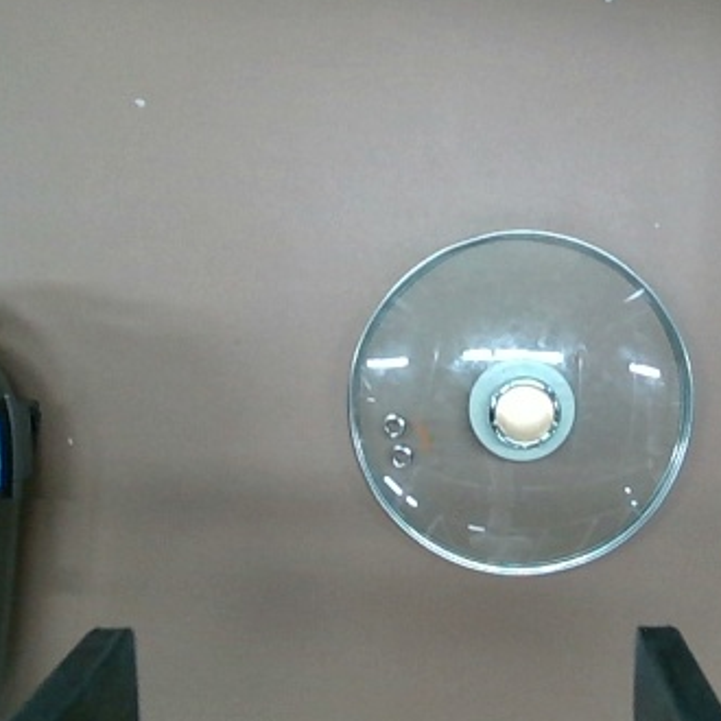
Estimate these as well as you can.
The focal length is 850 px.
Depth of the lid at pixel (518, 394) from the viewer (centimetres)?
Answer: approx. 57.2 centimetres
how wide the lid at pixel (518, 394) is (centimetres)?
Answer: approx. 24.0 centimetres
